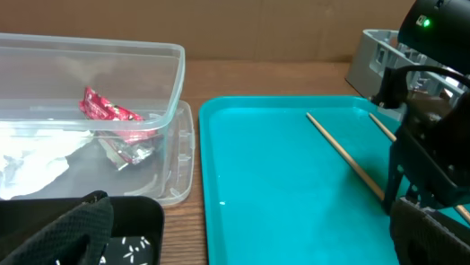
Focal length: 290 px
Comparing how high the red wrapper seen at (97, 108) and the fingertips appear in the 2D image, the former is higher.
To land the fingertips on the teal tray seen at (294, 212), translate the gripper 0.042 meters to the right, 0.156 meters down and 0.146 meters forward.
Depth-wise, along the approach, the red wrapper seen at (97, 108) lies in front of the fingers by 0.255 meters.
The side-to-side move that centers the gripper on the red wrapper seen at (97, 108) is 0.198 meters to the left.
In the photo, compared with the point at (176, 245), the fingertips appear higher.
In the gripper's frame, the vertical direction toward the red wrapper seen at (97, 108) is down.
